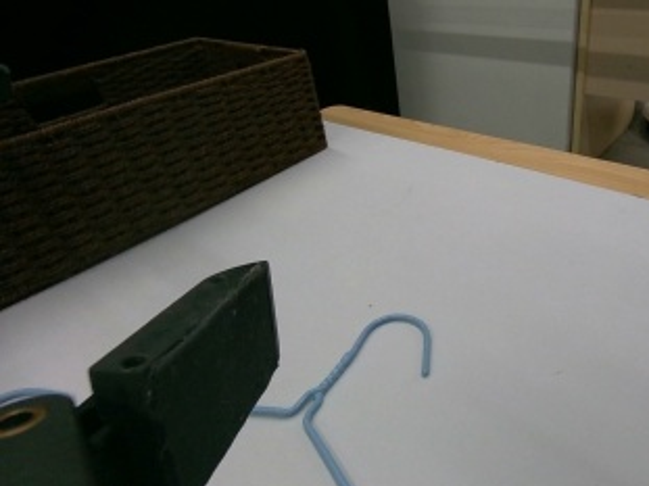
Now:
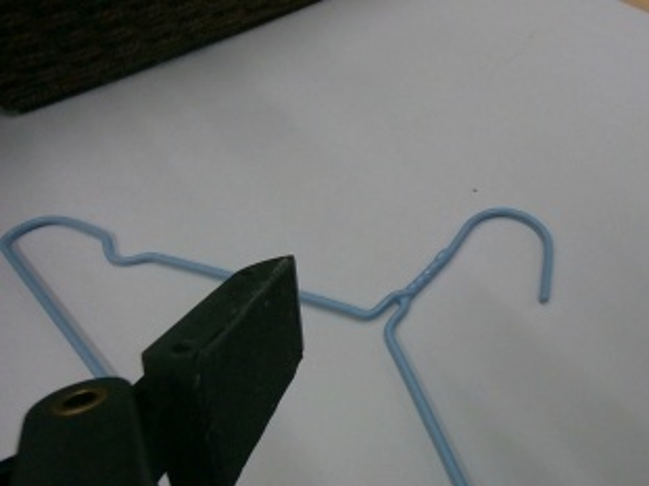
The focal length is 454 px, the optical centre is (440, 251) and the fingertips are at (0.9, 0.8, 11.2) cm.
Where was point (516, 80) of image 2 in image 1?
[400, 221]
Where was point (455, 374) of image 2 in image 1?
[361, 443]
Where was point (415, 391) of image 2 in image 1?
[332, 466]
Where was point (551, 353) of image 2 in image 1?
[435, 412]
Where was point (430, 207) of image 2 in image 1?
[337, 323]
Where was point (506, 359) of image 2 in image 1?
[400, 424]
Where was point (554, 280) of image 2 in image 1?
[433, 359]
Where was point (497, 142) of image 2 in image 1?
[387, 268]
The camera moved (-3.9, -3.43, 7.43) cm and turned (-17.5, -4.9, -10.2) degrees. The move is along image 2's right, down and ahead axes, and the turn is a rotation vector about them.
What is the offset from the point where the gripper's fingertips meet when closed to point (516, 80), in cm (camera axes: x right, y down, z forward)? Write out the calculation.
In image 1: (400, 221)
Lens distortion: small
Corrected for the turn = (400, 221) rotated by (17.5, 4.9, 10.2) degrees = (457, 71)
Parallax in x = 457 - 516 = -59 px
Pixels from centre = 457 - 440 = 17 px
Depth = (focal length · move right - pixels from centre · move ahead) / parallax = (454 · (-3.9) - 17 · 7.43) / (-59) = (-1770.6 - 126.31) / (-59) = -1896.91 / (-59) = 32.2 cm
Right of the camera = (x - centre x) · depth / focal length = (516 - 440) · 32.2 / 454 = 5.4 cm
Down from the camera = (y - centre y) · depth / focal length = (80 - 251) · 32.2 / 454 = -12.1 cm
From the fingertips = (right, down, depth) - fingertips = (5.4, -12.1, 32.2) - (0.9, 0.8, 11.2) = (4.5, -12.9, 21.0) cm
Between the fingers? no
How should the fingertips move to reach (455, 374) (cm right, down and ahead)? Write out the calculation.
In image 1: (361, 443)
Lens distortion: small
Corrected for the turn = (361, 443) rotated by (17.5, 4.9, 10.2) degrees = (387, 281)
Parallax in y = 281 - 374 = -93 px
Pixels from centre = 281 - 251 = 30 px
Depth = (focal length · move down - pixels from centre · move ahead) / parallax = (454 · (-3.43) - 30 · 7.43) / (-93) = (-1557.22 - 222.9) / (-93) = -1780.12 / (-93) = 19.1 cm
Right of the camera = (x - centre x) · depth / focal length = (455 - 440) · 19.1 / 454 = 0.6 cm
Down from the camera = (y - centre y) · depth / focal length = (374 - 251) · 19.1 / 454 = 5.2 cm
From the fingertips = (right, down, depth) - fingertips = (0.6, 5.2, 19.1) - (0.9, 0.8, 11.2) = (-0.3, 4.4, 7.9) cm
Between the fingers? no
